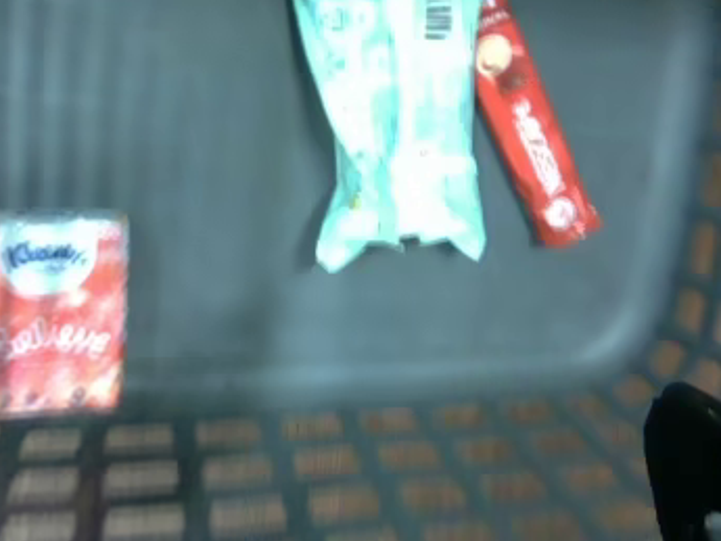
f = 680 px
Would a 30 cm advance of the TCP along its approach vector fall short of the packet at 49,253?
nope

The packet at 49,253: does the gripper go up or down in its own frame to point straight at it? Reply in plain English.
To aim directly at the packet at 49,253, the end effector must shift, in its own frame, down.

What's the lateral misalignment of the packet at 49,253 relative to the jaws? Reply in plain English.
The TCP must translate sideways to align with the packet at 49,253, by 9.5 cm to the left.

